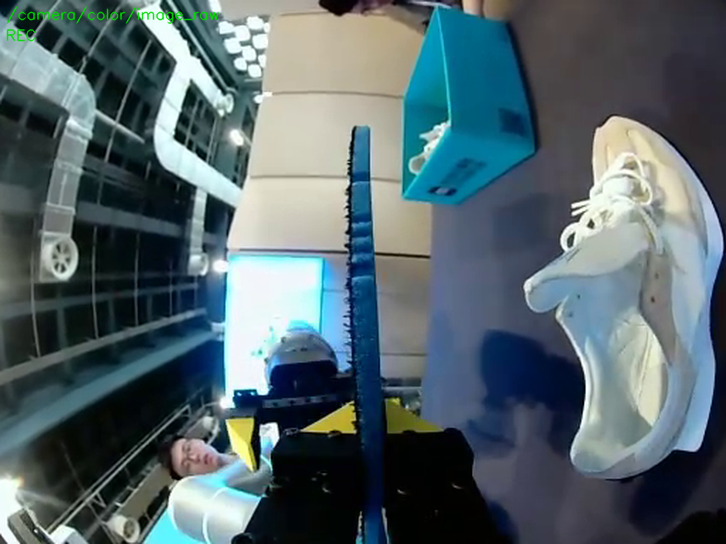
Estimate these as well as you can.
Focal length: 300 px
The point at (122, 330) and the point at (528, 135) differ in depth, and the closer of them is the point at (528, 135).
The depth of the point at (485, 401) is 0.49 metres.
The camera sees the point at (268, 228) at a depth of 2.03 metres.
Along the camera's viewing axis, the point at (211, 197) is 6.24 metres out.
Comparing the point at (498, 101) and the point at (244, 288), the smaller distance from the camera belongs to the point at (498, 101).
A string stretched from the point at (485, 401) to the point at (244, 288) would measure 1.67 metres.
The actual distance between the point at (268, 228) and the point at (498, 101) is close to 1.88 metres.
